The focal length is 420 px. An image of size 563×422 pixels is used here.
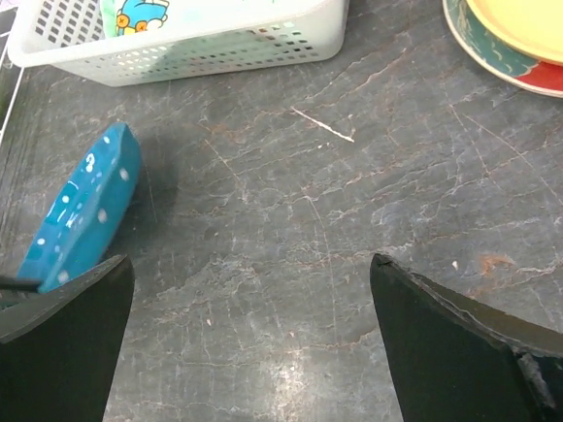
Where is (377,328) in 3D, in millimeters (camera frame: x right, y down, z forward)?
(65, 80, 288)

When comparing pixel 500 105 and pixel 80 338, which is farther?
pixel 500 105

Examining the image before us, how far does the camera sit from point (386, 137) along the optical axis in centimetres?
33.0

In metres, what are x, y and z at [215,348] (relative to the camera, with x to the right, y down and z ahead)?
(-0.052, 0.109, 0.329)

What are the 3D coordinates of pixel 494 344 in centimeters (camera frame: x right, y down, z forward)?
(3.7, 2.4, 7.5)

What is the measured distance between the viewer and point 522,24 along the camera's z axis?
0.292m

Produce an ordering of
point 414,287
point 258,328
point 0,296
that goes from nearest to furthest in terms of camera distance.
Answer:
point 414,287, point 0,296, point 258,328

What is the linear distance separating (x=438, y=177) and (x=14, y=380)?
28.7 centimetres

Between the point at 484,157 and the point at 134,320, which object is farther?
the point at 134,320

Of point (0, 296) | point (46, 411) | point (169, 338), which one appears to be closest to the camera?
point (46, 411)

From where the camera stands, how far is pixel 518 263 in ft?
0.885

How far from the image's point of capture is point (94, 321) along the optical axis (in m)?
0.110

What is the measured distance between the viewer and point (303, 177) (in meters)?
0.346

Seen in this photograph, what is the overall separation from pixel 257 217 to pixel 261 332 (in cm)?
9.3

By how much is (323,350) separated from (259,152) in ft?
0.571

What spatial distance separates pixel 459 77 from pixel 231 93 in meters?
0.200

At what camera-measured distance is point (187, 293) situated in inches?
13.94

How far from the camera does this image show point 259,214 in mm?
351

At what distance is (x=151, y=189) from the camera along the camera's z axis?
406 mm

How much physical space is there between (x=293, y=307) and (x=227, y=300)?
57 mm

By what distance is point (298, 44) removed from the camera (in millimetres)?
334

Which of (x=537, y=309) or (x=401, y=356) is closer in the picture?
(x=401, y=356)

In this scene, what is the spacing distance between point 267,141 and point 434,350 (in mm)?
291
